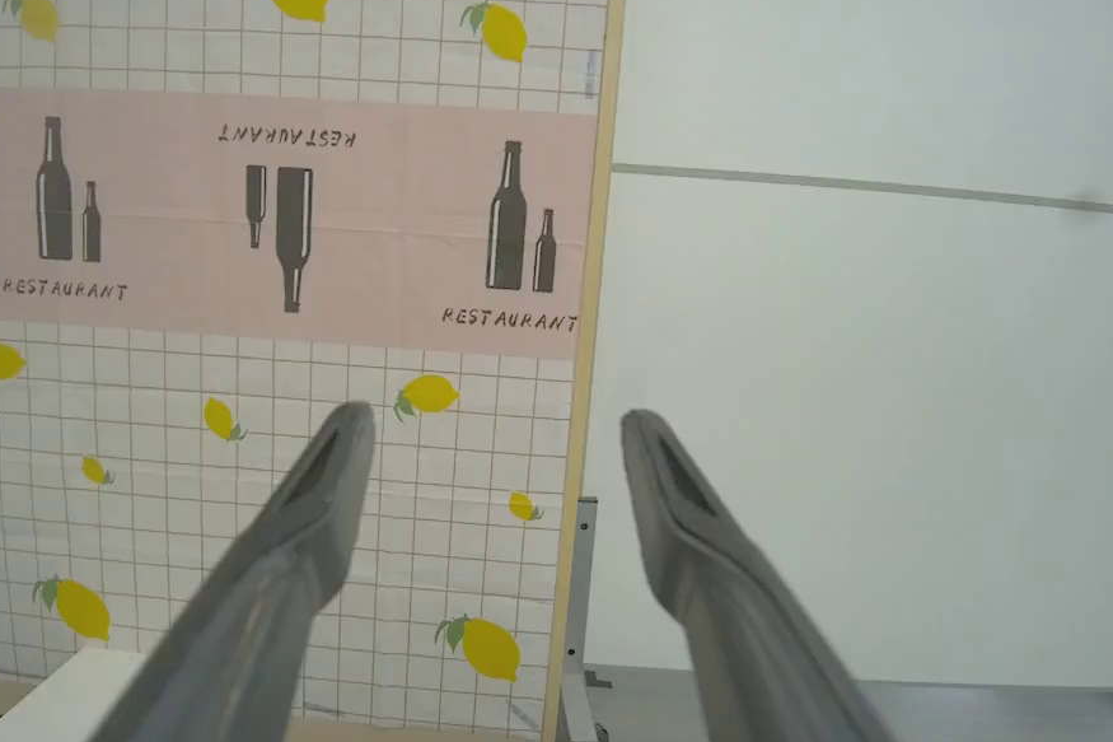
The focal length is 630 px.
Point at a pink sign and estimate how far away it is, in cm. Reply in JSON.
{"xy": [205, 213], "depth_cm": 80.9}
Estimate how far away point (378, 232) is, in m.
0.80
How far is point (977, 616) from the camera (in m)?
1.01
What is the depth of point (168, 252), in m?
0.82
